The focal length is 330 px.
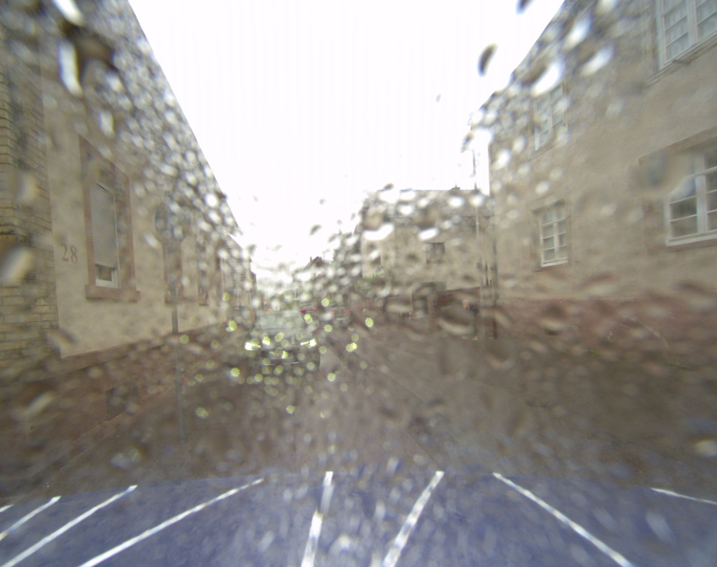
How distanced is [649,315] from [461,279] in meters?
16.0

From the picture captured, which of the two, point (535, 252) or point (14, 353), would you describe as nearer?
point (14, 353)

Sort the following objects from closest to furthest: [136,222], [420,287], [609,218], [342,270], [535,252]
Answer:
[136,222] < [609,218] < [535,252] < [420,287] < [342,270]

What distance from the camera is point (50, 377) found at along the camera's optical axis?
3.03 m

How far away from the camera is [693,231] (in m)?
6.23

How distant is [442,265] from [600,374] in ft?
51.5

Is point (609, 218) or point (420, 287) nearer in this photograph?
point (609, 218)

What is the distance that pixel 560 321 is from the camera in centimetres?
813

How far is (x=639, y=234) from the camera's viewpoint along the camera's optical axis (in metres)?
6.48

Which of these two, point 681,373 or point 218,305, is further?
point 218,305

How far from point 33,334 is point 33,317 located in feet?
0.53

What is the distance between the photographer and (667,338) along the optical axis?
5970mm

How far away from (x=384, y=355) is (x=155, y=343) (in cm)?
619

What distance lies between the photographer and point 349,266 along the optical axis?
29.2 m

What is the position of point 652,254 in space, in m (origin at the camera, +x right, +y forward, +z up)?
(5.07, 6.26, 0.46)

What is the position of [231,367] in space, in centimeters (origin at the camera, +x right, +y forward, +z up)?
(-361, 875, -237)

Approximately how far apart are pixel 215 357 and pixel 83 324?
7230mm

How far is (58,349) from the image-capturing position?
3.25m

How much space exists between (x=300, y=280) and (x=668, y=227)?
65511mm

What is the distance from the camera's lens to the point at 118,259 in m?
4.85

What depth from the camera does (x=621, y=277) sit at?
268 inches

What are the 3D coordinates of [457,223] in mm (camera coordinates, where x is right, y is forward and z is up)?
(6270, 22325, 3830)

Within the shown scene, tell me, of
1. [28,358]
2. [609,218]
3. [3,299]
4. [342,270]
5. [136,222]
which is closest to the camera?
[3,299]
